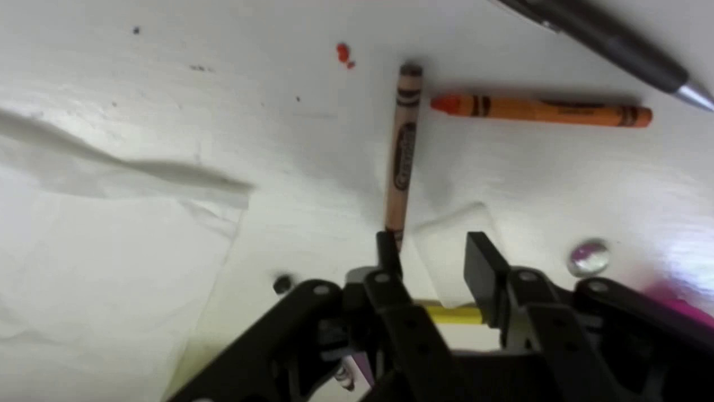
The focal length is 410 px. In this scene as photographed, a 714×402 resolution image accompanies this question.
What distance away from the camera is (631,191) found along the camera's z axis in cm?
17.7

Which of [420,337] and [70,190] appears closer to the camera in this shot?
[420,337]

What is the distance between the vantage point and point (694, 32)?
143 millimetres

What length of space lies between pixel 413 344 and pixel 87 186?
0.442 feet

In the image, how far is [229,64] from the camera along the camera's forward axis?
0.136 meters

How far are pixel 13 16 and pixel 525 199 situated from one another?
18.8cm

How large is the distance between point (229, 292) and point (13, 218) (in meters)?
0.086

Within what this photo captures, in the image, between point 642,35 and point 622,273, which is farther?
point 622,273

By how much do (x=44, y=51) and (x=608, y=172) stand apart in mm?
208

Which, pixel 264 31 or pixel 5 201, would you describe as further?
pixel 5 201

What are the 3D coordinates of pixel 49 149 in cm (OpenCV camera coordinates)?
(-10.8, -1.8, 14.6)

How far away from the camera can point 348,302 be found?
12.2 cm

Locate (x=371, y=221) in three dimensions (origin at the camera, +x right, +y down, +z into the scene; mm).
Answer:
(6, 8, 174)

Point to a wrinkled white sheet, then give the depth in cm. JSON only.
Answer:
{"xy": [108, 269], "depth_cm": 17.5}

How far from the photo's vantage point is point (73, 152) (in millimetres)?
147

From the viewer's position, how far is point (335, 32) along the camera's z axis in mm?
133

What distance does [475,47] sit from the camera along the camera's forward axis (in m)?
0.140

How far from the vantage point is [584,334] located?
0.092 metres

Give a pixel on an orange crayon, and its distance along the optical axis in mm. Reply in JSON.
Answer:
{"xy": [554, 111], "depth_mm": 151}
